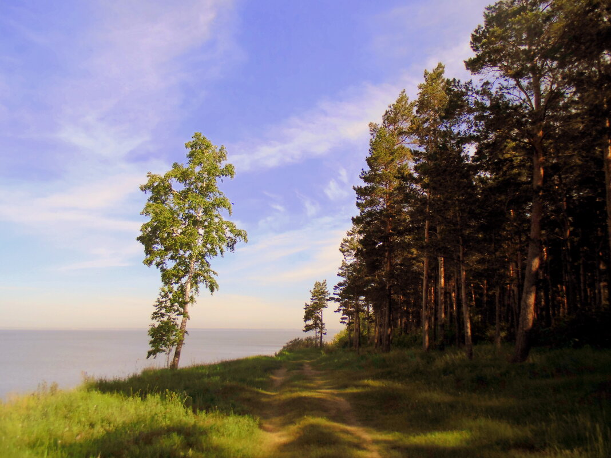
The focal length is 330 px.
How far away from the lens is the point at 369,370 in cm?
1822

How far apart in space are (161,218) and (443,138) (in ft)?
52.2

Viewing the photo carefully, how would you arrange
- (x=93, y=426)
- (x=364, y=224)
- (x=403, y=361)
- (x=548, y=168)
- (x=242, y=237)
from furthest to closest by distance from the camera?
(x=364, y=224)
(x=242, y=237)
(x=403, y=361)
(x=548, y=168)
(x=93, y=426)

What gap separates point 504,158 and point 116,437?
1648cm

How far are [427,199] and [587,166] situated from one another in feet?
26.1

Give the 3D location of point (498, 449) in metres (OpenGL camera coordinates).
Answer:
(3.52, -4.03, -6.04)

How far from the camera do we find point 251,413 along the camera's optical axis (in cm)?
1049

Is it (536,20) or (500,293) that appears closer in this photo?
(536,20)

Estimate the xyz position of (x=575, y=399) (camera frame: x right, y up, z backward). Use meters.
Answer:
(6.37, -4.04, -7.82)

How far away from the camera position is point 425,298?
20891mm

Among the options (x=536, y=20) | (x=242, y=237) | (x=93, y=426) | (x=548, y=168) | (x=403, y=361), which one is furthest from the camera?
(x=242, y=237)

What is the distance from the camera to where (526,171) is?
53.7ft

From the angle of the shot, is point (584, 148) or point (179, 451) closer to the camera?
point (179, 451)

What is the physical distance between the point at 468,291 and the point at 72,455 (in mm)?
36393

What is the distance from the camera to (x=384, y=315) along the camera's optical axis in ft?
129

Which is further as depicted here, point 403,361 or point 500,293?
point 500,293

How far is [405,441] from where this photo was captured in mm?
7500

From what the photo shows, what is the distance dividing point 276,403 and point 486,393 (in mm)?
7197

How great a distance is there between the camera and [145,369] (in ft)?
58.5

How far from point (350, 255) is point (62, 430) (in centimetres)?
4102

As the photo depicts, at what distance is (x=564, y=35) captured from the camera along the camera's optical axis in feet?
34.8

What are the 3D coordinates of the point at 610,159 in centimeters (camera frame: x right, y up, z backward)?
(969, 220, -1051)

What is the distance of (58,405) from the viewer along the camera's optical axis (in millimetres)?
8242
